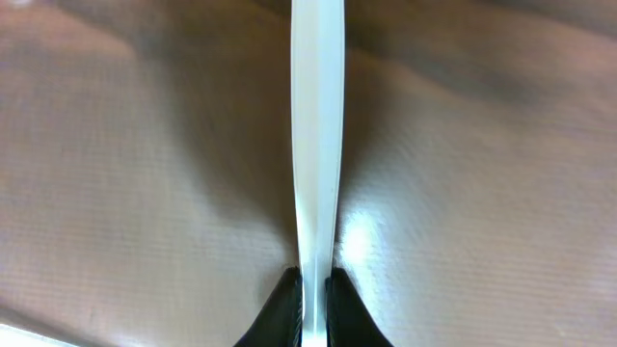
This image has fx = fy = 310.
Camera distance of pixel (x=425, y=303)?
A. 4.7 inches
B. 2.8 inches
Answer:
A
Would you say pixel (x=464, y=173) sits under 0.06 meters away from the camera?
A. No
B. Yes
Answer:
A
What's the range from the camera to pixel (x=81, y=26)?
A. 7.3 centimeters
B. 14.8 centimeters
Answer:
A
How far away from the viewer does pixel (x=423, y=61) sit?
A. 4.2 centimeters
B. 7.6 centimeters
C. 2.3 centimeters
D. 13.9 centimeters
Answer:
B
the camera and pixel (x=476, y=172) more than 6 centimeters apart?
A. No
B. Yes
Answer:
B
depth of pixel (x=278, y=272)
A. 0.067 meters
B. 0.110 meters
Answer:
B
